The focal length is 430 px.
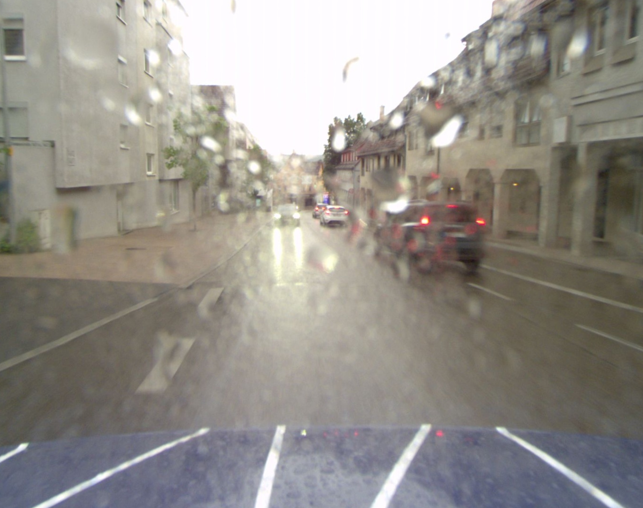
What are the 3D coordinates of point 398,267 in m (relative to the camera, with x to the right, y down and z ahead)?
(1.91, 0.29, 11.34)

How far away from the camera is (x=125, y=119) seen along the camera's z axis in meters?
17.6

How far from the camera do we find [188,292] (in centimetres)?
848

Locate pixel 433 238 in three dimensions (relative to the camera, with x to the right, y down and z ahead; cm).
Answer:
(222, -35, 898)

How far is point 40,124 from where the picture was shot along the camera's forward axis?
40.5ft

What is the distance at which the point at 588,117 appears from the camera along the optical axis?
12189mm

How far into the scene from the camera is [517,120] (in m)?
17.8

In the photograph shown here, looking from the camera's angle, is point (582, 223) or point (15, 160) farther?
point (582, 223)

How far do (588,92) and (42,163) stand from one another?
1560cm

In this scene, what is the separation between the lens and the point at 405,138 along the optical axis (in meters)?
33.4

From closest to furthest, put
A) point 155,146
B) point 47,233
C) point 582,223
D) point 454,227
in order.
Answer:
point 454,227
point 47,233
point 582,223
point 155,146

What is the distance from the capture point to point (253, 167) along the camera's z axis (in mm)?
46786

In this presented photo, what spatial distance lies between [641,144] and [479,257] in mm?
7769

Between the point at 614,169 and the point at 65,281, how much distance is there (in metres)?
17.6

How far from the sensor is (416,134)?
3013cm

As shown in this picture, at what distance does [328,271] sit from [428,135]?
20725 millimetres

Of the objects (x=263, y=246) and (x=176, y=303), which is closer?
(x=176, y=303)

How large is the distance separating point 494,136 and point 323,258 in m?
11.6

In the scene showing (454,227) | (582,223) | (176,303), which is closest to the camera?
(176,303)

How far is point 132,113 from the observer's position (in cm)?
1834

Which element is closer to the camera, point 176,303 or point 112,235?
point 176,303

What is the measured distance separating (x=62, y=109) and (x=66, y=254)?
467cm

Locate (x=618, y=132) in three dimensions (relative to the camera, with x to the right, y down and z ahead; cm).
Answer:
(742, -312, 1134)
